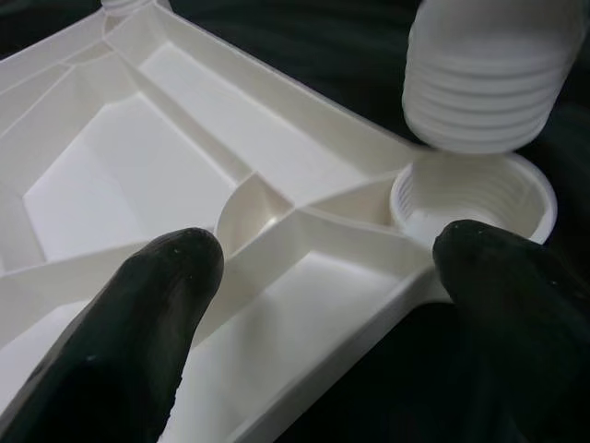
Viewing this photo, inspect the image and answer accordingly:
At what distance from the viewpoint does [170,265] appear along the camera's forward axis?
0.074 m

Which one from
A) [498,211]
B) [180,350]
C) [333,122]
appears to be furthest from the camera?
[333,122]

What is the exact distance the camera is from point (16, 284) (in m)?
0.150

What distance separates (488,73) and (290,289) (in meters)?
0.103

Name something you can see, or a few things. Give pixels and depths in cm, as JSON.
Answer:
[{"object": "empty socket", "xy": [470, 199], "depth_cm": 15.5}]

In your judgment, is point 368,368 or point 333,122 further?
point 333,122

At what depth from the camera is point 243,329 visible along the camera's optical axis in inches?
5.75

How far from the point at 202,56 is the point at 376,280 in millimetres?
199

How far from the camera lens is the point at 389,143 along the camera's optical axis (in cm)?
16.1

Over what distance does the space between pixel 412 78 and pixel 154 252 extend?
99mm

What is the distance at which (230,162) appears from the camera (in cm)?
19.5

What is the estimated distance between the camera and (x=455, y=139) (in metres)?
0.124

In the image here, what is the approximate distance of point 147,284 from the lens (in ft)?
0.217

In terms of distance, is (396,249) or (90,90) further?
(90,90)

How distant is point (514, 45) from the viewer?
0.320ft

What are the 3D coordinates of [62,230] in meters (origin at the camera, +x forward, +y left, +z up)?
(0.198, 0.127, -0.004)

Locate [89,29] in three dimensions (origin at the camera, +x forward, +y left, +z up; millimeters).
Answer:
(277, 158, 146)

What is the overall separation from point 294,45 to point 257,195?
0.138 metres
